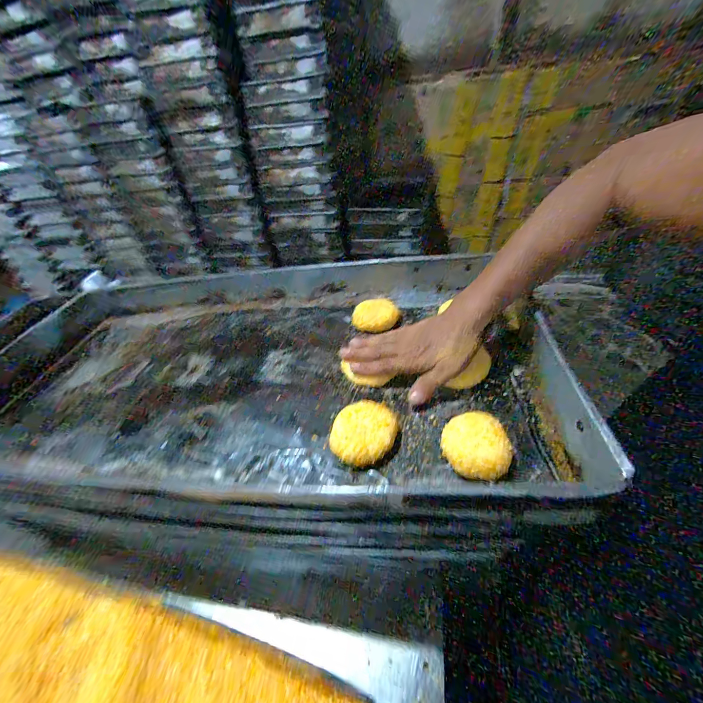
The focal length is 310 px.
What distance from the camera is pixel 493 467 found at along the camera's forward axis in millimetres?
270

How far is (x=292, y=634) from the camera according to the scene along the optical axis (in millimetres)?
364

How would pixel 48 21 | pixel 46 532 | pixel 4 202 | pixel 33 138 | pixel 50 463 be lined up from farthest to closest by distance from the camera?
1. pixel 4 202
2. pixel 33 138
3. pixel 48 21
4. pixel 46 532
5. pixel 50 463

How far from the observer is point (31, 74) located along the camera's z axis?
52.67 inches

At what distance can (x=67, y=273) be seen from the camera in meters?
1.89

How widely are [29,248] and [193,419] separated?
229.3cm

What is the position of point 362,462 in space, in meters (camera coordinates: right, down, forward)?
(0.011, 0.110, 0.305)

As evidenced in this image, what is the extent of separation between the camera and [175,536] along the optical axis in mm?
438

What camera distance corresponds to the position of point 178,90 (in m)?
1.24

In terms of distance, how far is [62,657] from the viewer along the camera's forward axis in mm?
365

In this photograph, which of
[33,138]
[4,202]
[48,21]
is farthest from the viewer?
[4,202]

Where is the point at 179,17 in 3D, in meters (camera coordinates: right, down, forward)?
(-0.614, -1.194, 1.102)

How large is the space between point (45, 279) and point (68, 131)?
0.92 m

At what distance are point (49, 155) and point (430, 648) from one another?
7.476 feet

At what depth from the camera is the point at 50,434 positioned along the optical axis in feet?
1.42

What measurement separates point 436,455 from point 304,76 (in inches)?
57.43

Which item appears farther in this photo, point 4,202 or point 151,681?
point 4,202

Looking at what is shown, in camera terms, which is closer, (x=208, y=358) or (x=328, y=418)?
(x=328, y=418)

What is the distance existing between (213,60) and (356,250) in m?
1.32

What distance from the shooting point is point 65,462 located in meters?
0.38

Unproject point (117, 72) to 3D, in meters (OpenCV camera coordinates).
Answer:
(-0.973, -1.160, 1.283)

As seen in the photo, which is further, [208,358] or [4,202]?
[4,202]

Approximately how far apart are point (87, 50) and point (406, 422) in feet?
6.28
